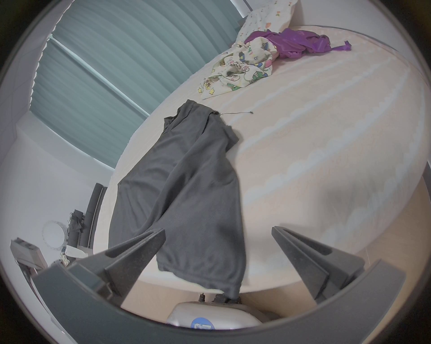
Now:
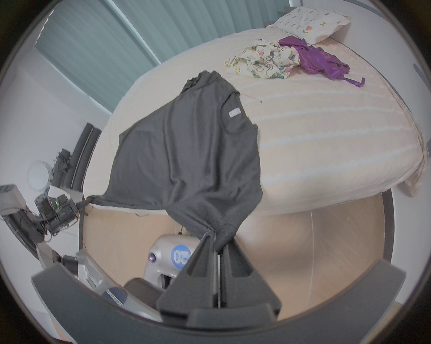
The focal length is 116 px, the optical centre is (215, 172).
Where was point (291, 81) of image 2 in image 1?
[279, 74]
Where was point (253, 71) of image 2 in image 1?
[229, 83]
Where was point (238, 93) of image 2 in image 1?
[218, 112]
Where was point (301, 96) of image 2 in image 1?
[300, 85]
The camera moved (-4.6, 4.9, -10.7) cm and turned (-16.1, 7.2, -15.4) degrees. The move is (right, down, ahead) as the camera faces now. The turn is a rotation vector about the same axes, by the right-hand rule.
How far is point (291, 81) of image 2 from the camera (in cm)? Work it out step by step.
Match in image 1: (279, 74)
Lens distortion: too large to triangulate
Estimated depth ≈ 27.0 cm
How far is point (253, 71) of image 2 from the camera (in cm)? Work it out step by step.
Match in image 1: (229, 83)
Lens distortion: too large to triangulate
Estimated depth ≈ 31.0 cm
